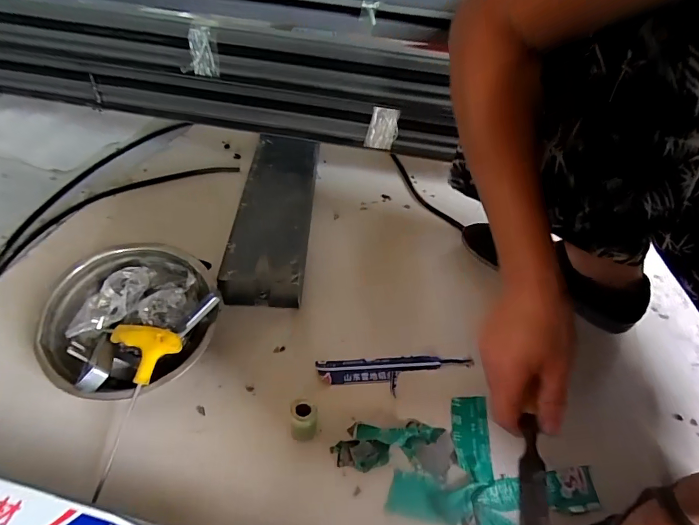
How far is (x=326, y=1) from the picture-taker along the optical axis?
3.340ft

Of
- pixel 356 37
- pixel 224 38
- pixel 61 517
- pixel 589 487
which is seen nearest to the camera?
pixel 61 517

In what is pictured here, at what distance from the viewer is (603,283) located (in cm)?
52.2

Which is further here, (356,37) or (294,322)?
(356,37)

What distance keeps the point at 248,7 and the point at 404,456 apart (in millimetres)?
1115

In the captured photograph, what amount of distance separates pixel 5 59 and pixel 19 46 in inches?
1.50

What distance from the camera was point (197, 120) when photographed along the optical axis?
73.6 cm

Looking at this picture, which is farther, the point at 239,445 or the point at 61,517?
the point at 239,445

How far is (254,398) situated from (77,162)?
58.2cm

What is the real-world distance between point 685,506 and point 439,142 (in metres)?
0.55

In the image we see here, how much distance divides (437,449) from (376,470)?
70 mm

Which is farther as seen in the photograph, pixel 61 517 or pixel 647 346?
pixel 647 346

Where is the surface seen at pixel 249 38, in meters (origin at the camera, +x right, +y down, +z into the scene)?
(-0.156, -0.348, 0.628)

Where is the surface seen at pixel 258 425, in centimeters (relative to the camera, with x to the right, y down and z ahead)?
(-9.9, 17.7, 43.7)

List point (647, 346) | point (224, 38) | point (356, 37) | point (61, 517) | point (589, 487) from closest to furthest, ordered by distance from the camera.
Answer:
1. point (61, 517)
2. point (589, 487)
3. point (647, 346)
4. point (224, 38)
5. point (356, 37)

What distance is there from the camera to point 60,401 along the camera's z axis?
0.43m

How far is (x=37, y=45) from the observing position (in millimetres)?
688

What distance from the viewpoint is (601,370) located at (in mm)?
534

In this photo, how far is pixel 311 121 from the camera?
70.0 cm

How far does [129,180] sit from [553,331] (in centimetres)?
67.7

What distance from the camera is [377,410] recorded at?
45.8cm

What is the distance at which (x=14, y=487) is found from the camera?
1.028ft

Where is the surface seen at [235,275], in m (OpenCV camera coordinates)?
(-0.141, 0.017, 0.496)
